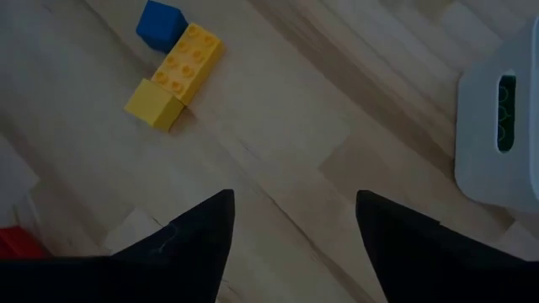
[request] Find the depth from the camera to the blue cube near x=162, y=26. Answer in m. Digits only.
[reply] 0.225
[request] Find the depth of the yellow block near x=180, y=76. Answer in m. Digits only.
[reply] 0.229
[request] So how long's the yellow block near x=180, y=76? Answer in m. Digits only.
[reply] 0.060
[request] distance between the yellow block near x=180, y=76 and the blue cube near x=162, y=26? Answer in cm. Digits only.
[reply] 4.3
